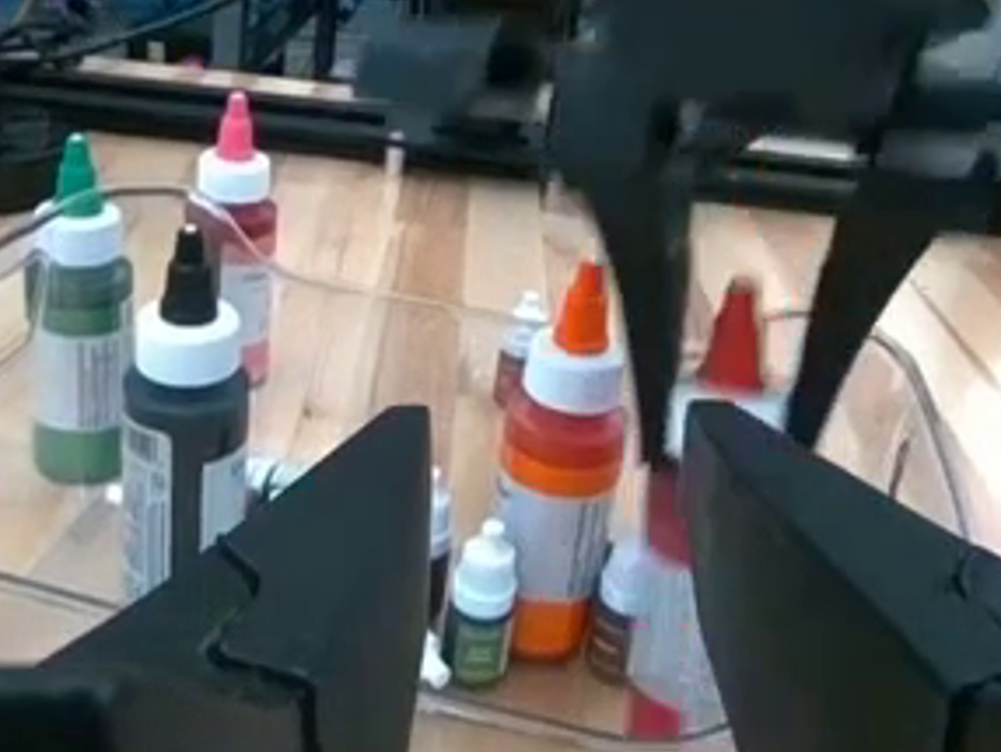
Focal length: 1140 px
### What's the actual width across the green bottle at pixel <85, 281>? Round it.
3 cm

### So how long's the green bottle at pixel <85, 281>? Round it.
12 cm

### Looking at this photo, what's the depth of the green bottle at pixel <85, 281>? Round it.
37 cm

